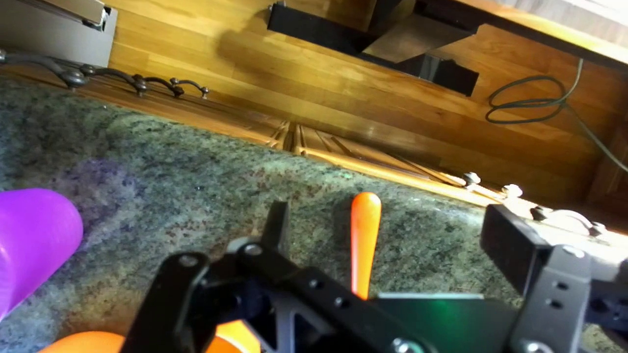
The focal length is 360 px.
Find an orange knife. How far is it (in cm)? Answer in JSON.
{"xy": [367, 202], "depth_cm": 26.6}
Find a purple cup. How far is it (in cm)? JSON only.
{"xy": [40, 217], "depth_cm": 22.1}
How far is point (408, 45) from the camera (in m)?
0.721
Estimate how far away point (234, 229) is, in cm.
27.4
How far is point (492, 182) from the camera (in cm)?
125.3
